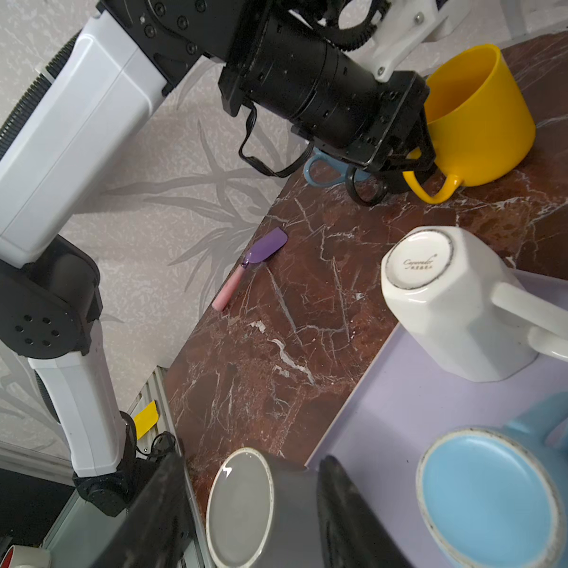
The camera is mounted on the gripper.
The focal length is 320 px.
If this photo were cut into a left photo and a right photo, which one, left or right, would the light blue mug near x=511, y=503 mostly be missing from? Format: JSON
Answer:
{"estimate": "left"}
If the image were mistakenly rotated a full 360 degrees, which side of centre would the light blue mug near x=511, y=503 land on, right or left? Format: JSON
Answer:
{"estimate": "right"}
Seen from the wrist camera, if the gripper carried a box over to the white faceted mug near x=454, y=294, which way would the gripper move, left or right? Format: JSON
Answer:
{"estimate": "right"}
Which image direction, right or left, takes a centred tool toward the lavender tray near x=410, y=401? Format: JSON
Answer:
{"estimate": "right"}
